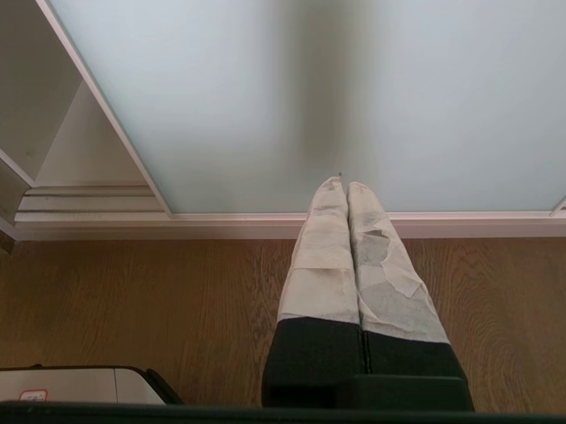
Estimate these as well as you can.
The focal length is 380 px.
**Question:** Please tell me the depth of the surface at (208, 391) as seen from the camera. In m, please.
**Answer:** It's roughly 0.731 m from the lens.

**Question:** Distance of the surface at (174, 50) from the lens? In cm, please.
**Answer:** It's 49.7 cm away.

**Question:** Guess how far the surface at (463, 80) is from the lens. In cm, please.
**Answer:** It's 51.4 cm away.

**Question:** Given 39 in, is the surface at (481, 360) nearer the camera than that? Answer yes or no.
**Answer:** Yes.

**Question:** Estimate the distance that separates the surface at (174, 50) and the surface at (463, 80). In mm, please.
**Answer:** I get 394 mm.

